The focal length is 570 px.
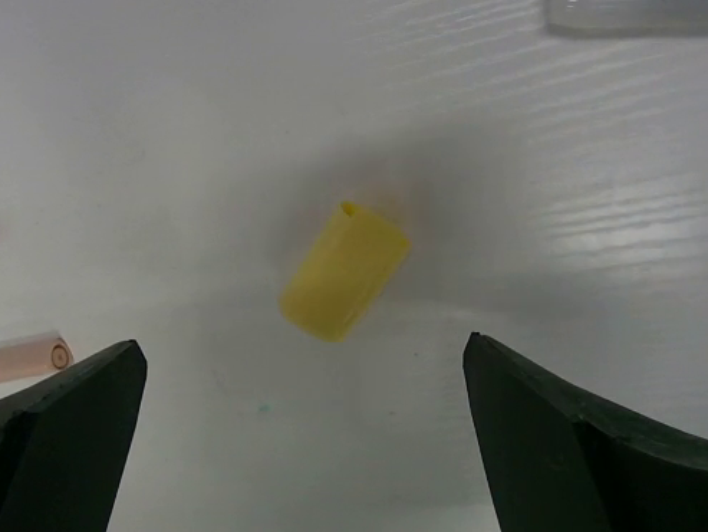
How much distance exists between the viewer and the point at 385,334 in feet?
0.622

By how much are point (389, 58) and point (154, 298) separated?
110mm

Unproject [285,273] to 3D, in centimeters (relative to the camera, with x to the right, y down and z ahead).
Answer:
(-2.3, 0.3, 18.5)

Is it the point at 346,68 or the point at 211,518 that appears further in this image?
the point at 211,518

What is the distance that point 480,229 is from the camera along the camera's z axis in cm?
17.3

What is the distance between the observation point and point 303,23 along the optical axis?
6.11 inches

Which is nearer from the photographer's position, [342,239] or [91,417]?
[91,417]

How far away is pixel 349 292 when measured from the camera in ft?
0.562

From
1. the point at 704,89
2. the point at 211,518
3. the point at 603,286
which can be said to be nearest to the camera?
the point at 704,89

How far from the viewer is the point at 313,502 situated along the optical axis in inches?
8.73

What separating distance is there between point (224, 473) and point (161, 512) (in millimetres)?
39

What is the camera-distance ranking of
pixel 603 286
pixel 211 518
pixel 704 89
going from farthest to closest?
pixel 211 518
pixel 603 286
pixel 704 89

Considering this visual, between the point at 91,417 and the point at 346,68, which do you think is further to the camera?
the point at 346,68

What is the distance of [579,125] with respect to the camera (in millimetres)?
159

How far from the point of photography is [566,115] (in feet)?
0.519

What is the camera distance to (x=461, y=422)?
0.656 feet

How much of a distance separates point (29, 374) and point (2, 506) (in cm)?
13.6

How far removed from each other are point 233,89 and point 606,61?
102 millimetres

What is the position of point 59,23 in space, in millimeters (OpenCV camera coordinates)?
(-86, -71, 161)

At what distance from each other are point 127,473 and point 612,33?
0.229 m

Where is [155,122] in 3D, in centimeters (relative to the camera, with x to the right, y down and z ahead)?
(-6.0, -4.3, 16.9)

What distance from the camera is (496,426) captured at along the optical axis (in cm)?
12.6

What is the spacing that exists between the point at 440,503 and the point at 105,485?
0.450 ft
